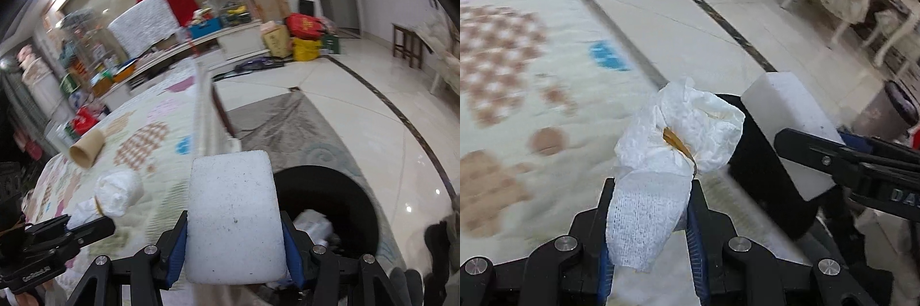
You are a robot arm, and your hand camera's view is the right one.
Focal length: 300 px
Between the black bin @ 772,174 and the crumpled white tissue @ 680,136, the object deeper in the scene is the black bin.
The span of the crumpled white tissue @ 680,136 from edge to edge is 33 mm.
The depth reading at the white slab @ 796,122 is 173 mm.
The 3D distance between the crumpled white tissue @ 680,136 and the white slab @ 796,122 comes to 100 mm.
